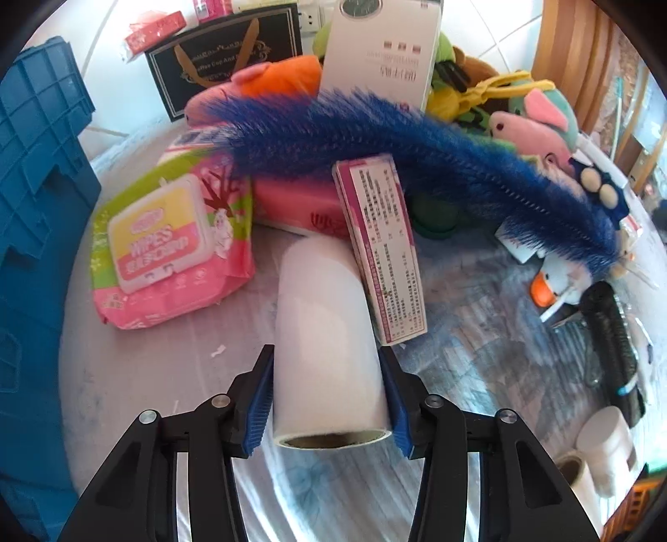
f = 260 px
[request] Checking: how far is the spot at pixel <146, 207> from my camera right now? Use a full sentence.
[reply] The image puts the spot at pixel <146, 207> at a depth of 14.5 centimeters.
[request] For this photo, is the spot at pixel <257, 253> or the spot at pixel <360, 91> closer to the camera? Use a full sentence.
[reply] Of the spot at pixel <360, 91> and the spot at pixel <257, 253>, the one nearer the lens is the spot at pixel <360, 91>.
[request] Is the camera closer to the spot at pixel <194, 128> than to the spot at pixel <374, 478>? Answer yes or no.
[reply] no
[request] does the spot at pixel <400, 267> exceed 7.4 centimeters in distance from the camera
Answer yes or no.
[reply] yes
